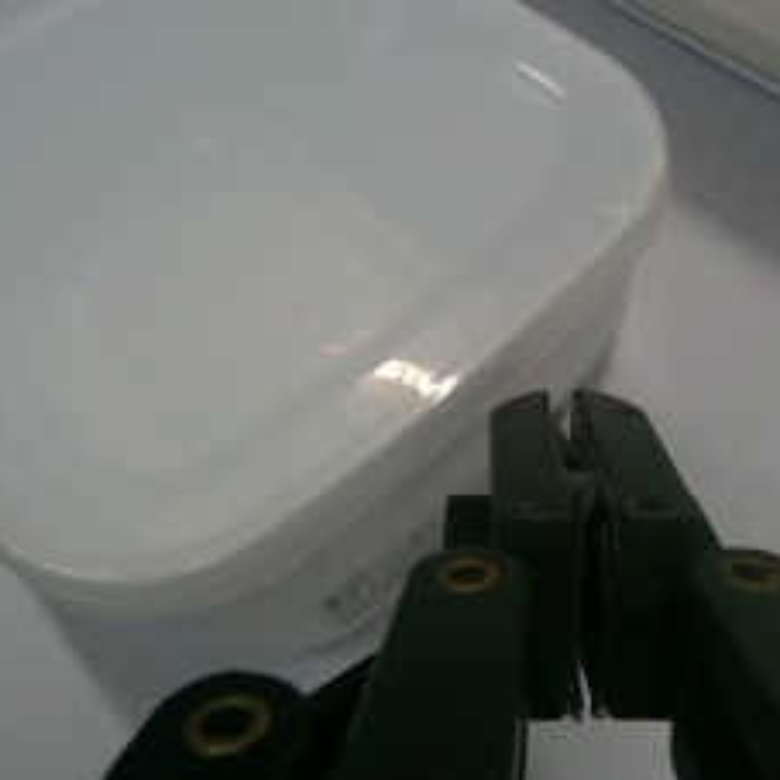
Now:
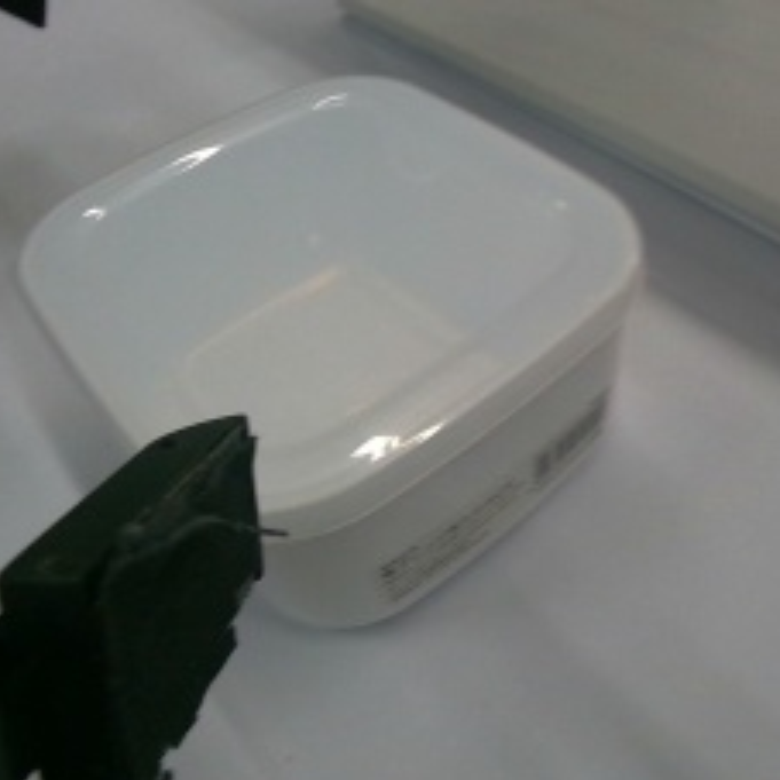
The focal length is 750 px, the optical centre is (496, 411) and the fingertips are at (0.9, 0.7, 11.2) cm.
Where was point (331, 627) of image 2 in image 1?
[276, 653]
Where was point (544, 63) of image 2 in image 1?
out of view
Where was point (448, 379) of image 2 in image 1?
[427, 330]
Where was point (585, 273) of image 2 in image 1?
[598, 182]
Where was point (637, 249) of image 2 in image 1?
[662, 148]
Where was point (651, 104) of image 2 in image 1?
out of view
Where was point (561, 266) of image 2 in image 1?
[564, 176]
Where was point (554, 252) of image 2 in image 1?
[554, 155]
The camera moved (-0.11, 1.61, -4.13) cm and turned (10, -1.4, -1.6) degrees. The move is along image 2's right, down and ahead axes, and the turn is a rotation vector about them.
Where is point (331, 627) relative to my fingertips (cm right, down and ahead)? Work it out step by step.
Same point in image 1: (276, 653)
Lens distortion: small
Without the rotation = (276, 653) rotated by (-10, 1.4, 1.6) degrees = (271, 799)
Disparity in y = 799 − 627 = 172 px
Pixels from centre = 799 − 411 = 388 px
Depth = (focal length × move down − pixels from centre × move ahead) / disparity = (750 × 1.61 − 388 × (-4.13)) / 172 = (1207.5 − (-1602.44)) / 172 = 2809.94 / 172 = 16.3 cm
Right of the camera = (x − centre x) × depth / focal length = (331 − 496) × 16.3 / 750 = -3.6 cm
Down from the camera = (y − centre y) × depth / focal length = (627 − 411) × 16.3 / 750 = 4.7 cm
From the fingertips = (right, down, depth) − fingertips = (-3.6, 4.7, 16.3) − (0.9, 0.7, 11.2) = (-4.5, 4.0, 5.1) cm
Is that point where the fingertips would close? no
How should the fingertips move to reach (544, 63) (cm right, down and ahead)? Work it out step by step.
Same point in image 1: out of view, so can't triangulate
Depth by eye ≈ 30.5 cm
Right of the camera ≈ 2.0 cm
Down from the camera ≈ -14.3 cm
From the fingertips = (right, down, depth) − fingertips = (2.0, -14.3, 30.5) − (0.9, 0.7, 11.2) = (1.1, -15.0, 19.3) cm
Is that point where the fingertips would close? no
